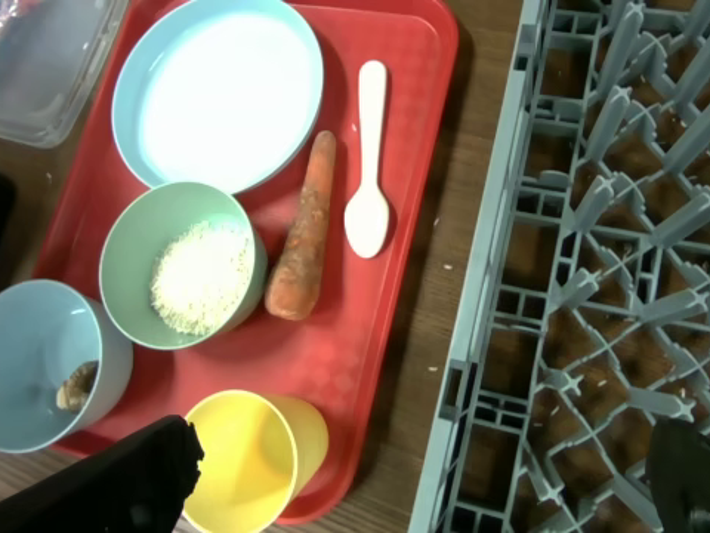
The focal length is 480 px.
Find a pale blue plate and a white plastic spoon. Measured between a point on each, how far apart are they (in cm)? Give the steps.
Pale blue plate: at (219, 92), depth ~ 40.4 cm
White plastic spoon: at (369, 165), depth ~ 36.7 cm
Difference in the image plane ~ 14.8 cm
Depth difference = 40.4 - 36.7 = 3.7 cm
Total distance = sqrt(difference in the image plane**2 + depth difference**2) = sqrt(14.8**2 + 3.7**2) = 15.3 cm
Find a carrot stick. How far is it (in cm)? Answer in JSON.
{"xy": [303, 228], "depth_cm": 34.2}
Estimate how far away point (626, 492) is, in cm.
29.1
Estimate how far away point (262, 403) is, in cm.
28.8
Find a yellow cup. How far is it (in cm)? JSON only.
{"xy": [255, 450], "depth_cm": 31.1}
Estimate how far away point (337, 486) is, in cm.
31.5
